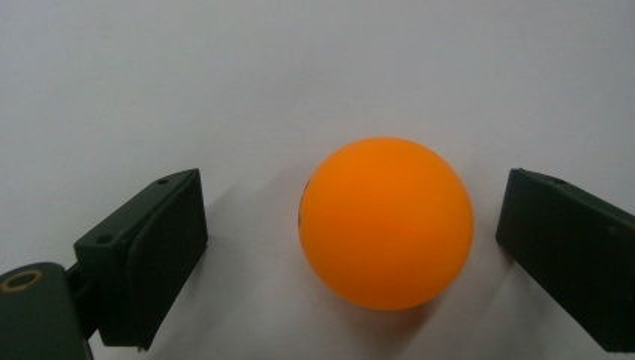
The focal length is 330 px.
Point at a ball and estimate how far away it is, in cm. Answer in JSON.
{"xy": [385, 222], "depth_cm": 6.4}
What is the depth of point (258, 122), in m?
0.12
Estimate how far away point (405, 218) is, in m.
0.06
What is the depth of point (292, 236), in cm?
9.7
